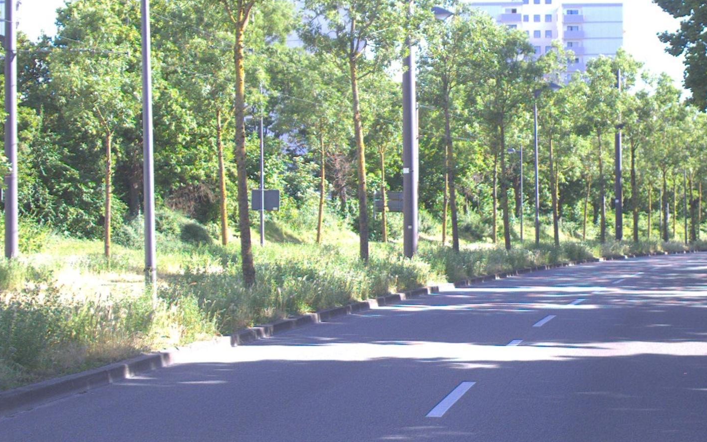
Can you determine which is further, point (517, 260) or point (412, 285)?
point (517, 260)

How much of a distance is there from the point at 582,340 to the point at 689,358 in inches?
102

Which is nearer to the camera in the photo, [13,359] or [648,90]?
[13,359]

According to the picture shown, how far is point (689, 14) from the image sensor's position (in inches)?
1872

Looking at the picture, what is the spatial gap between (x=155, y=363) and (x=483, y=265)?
2614cm

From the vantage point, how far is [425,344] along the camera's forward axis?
2118 centimetres

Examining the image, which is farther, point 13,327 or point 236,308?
point 236,308

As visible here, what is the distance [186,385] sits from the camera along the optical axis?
627 inches

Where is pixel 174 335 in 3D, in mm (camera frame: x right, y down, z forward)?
(-1972, 1248, 18897)

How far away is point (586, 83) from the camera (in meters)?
63.6

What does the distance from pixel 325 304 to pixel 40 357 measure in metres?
11.1

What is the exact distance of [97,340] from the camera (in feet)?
55.2

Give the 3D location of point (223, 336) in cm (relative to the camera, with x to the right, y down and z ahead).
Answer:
(-152, 133, 2008)

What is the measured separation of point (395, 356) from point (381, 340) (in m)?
2.54

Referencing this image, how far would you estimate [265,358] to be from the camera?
19054 mm

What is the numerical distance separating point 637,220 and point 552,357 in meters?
60.2

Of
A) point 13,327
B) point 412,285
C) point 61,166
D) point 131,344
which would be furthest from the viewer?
point 61,166

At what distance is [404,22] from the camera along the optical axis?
35.4m

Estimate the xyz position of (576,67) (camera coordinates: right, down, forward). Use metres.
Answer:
(8.50, -5.80, 65.17)

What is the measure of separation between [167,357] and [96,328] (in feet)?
2.91

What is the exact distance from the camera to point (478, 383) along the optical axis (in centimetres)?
1642

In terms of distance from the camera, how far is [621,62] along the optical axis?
74.4 m

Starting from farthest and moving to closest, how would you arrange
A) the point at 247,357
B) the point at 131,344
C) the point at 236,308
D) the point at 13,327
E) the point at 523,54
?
the point at 523,54, the point at 236,308, the point at 247,357, the point at 131,344, the point at 13,327
